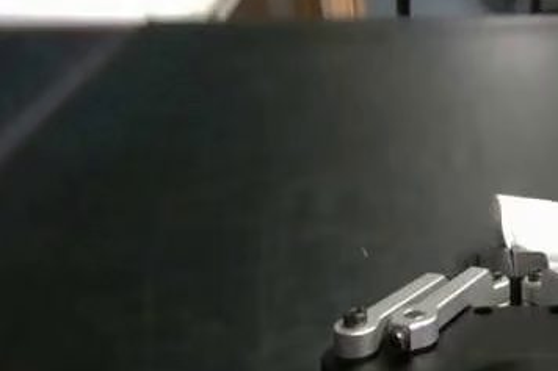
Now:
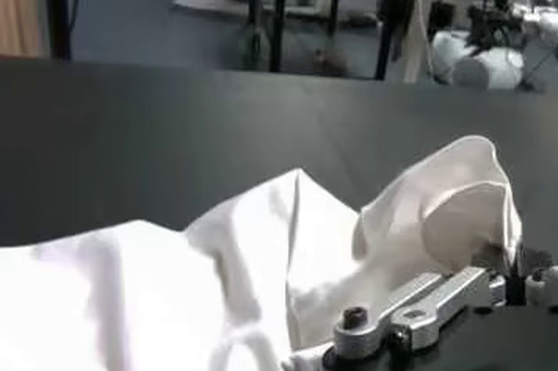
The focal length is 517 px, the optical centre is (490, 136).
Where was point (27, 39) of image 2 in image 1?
out of view
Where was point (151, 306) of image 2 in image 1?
out of view
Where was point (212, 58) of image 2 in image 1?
out of view
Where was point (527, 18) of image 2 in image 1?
out of view
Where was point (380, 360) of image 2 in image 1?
on the gripper
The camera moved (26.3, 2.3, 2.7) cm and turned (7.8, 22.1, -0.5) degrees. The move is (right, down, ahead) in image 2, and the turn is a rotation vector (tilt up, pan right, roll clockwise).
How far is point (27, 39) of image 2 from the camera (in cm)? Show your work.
Same point in image 1: out of view, so can't triangulate
Estimated depth ≈ 152.0 cm
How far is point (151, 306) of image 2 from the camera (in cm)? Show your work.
Same point in image 1: out of view, so can't triangulate
Estimated depth ≈ 25.7 cm
